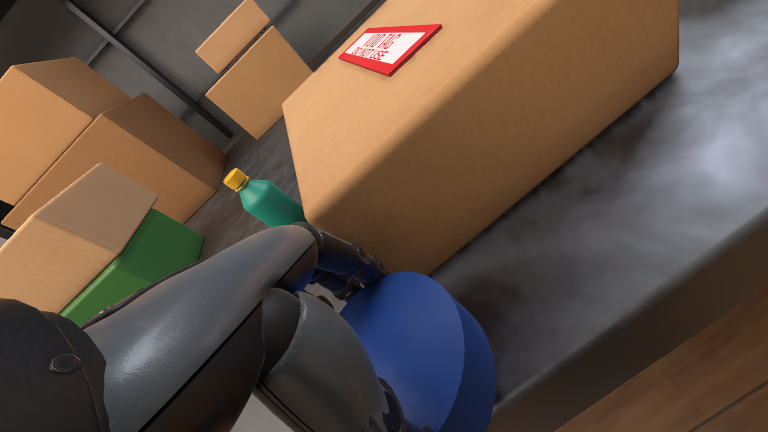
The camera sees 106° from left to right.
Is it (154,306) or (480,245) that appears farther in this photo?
(480,245)

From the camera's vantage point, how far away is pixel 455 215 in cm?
23.8

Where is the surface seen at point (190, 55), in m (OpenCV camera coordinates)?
(-0.888, -0.736, 1.345)

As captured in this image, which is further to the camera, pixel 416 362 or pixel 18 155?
pixel 18 155

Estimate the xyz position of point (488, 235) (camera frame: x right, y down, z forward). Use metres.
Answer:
(0.092, 0.017, 0.258)

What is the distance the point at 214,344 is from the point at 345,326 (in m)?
0.039

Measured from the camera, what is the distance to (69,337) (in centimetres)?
4.9

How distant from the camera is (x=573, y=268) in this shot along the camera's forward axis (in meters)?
0.201

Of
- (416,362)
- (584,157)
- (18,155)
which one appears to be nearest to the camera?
(416,362)

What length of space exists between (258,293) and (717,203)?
0.831 ft

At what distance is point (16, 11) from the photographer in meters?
1.118

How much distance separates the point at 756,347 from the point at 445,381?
0.883 meters

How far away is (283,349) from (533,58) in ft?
0.710

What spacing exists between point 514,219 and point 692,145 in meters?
0.123

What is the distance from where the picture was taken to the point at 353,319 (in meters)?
0.180

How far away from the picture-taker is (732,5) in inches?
9.67

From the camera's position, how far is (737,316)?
631 mm

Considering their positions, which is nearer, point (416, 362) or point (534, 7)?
point (416, 362)

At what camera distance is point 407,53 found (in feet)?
0.826

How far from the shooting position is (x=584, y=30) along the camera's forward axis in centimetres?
19.2

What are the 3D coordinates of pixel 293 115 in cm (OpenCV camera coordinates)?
(-12.3, -13.7, 39.9)

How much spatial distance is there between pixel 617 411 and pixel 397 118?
0.851 meters

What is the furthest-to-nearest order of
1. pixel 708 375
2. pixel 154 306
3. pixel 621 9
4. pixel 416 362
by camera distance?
pixel 708 375 > pixel 621 9 > pixel 416 362 > pixel 154 306
